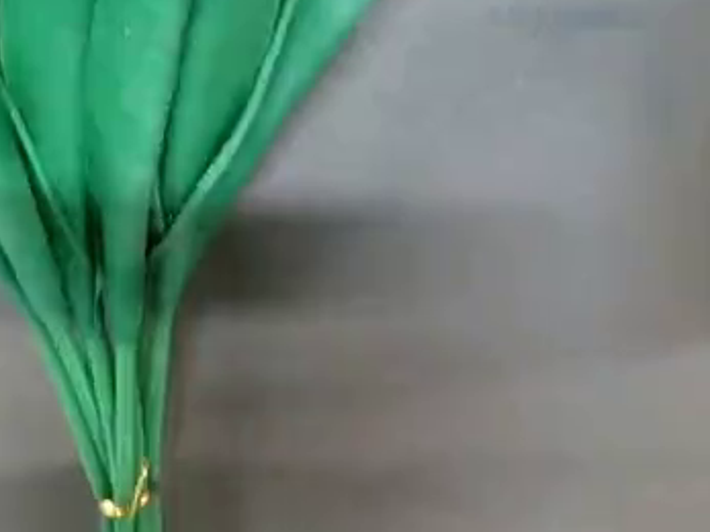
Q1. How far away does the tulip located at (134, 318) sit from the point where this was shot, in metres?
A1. 0.184

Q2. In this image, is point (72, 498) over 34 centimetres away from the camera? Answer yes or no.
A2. No.

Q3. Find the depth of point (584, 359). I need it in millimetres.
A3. 243

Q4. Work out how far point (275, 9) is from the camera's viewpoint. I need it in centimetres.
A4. 15.8

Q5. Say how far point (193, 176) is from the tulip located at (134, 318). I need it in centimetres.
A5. 3.8

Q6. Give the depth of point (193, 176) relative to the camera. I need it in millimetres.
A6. 172

